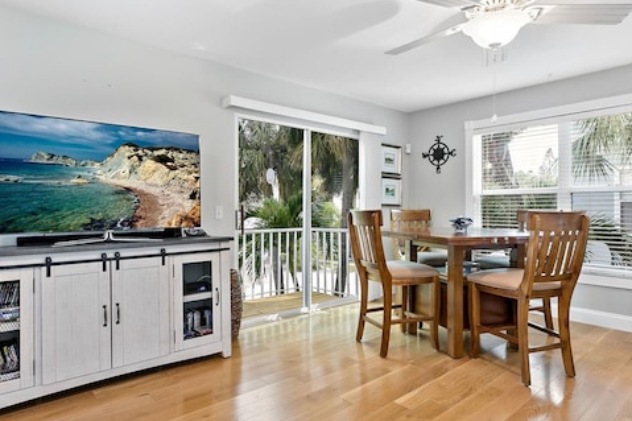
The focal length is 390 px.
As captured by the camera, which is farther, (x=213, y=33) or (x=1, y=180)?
(x=213, y=33)

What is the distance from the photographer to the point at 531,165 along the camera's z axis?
4323mm

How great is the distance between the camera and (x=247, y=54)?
3.37m

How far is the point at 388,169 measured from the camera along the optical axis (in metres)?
5.20

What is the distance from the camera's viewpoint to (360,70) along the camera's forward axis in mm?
3780

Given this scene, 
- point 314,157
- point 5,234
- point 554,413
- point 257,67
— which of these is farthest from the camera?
point 314,157

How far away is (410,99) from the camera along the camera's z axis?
478 centimetres

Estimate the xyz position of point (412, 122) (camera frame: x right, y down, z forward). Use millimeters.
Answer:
(1347, -1242, 5445)

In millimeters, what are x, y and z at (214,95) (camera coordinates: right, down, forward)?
(-918, -1043, 3543)

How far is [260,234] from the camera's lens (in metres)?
4.34

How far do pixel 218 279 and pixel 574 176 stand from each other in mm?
3638

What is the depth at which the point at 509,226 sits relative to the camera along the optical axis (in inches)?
178

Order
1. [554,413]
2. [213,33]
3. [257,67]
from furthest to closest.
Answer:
[257,67] > [213,33] > [554,413]

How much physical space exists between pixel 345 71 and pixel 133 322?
2841 mm

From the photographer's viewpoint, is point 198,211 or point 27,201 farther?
point 198,211

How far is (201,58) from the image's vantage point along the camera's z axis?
345 centimetres

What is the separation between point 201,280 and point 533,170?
3.67 metres

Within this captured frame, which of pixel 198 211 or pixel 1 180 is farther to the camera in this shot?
pixel 198 211

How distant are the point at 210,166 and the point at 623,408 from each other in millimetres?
3289

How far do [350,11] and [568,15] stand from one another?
50.2 inches

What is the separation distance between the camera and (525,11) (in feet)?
6.43

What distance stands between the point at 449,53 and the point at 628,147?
6.53 ft

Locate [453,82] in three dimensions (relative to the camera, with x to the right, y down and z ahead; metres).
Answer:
(1.45, -1.35, 4.10)
